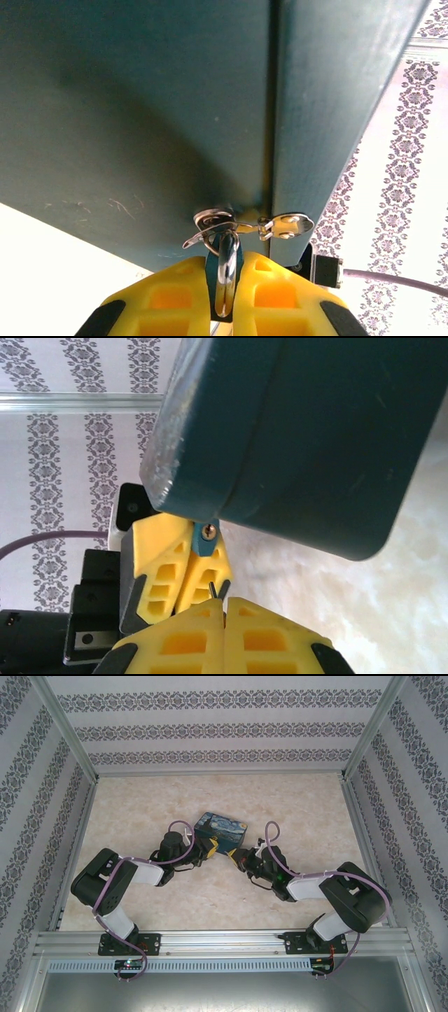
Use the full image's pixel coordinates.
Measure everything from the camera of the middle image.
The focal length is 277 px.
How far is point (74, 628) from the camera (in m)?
0.161
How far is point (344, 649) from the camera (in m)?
0.185
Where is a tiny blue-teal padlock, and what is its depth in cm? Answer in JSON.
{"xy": [204, 541], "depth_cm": 13.6}
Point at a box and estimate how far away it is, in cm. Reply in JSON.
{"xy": [301, 429], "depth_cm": 7.2}
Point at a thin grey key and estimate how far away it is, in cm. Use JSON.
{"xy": [212, 588], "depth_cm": 15.0}
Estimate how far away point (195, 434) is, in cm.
6.5
